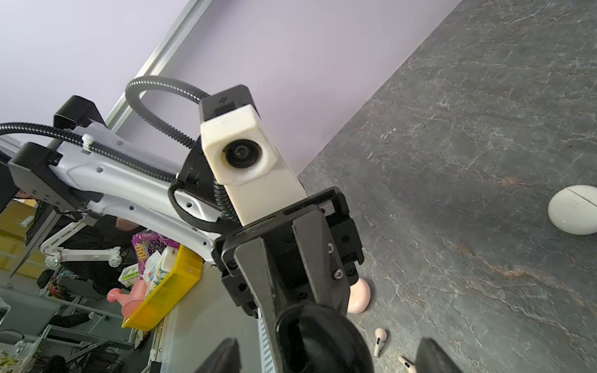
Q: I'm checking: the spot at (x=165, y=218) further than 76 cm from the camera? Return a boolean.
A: false
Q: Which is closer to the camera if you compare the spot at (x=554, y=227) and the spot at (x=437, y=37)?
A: spot at (x=554, y=227)
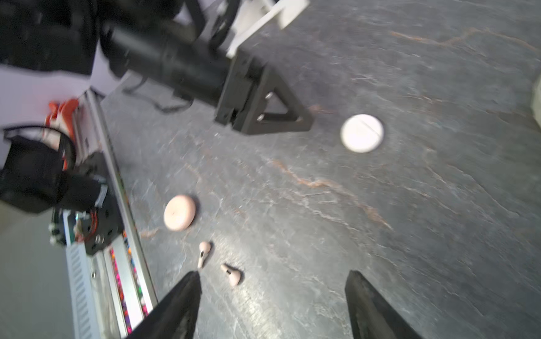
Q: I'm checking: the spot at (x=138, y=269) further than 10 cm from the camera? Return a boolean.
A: true
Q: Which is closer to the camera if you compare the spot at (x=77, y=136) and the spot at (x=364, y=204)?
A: spot at (x=364, y=204)
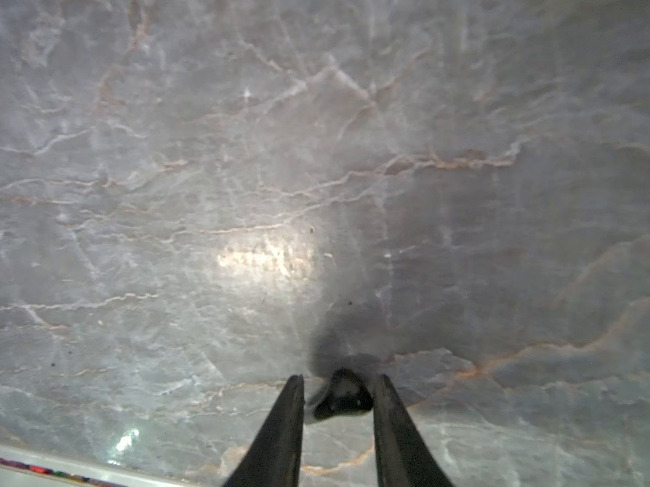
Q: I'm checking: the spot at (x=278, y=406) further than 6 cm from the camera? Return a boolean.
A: true
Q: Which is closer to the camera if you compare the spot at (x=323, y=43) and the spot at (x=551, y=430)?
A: spot at (x=323, y=43)
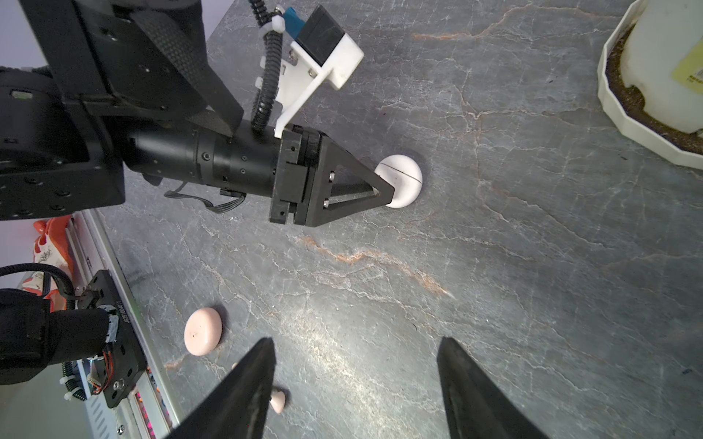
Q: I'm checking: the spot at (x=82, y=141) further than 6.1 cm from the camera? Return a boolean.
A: true
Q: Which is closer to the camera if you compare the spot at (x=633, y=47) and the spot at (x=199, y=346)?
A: spot at (x=633, y=47)
